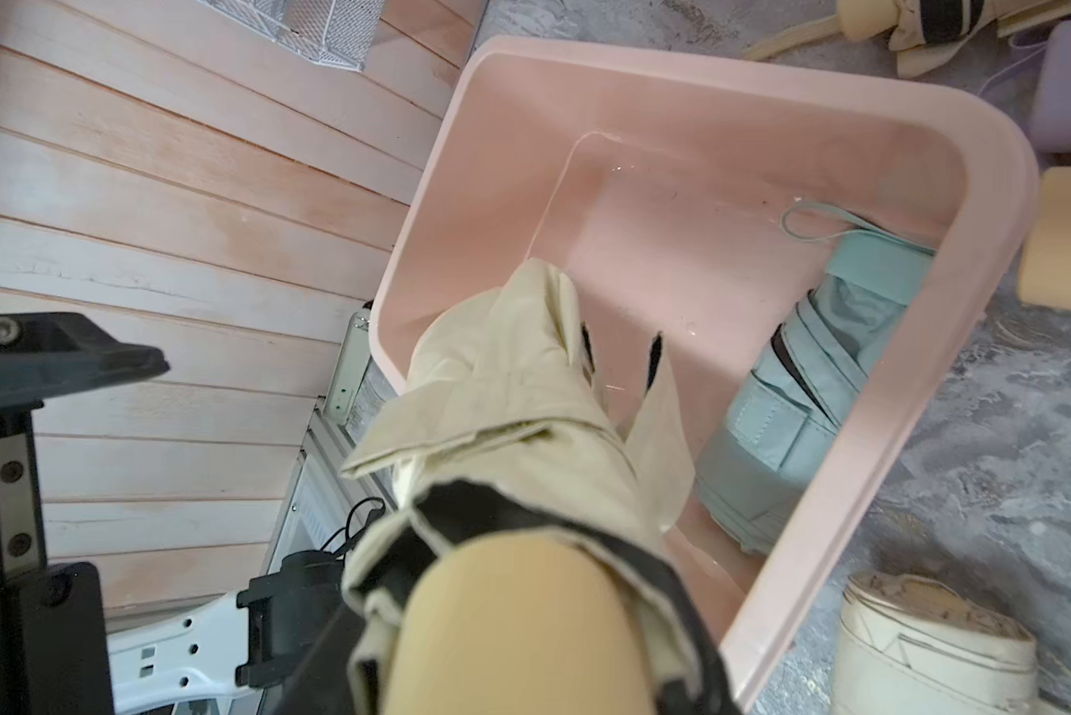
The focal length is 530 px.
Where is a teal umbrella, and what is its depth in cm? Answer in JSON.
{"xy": [827, 350], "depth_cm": 25.7}
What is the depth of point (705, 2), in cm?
39.9
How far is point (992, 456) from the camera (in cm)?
23.5
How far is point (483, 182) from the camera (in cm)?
37.3
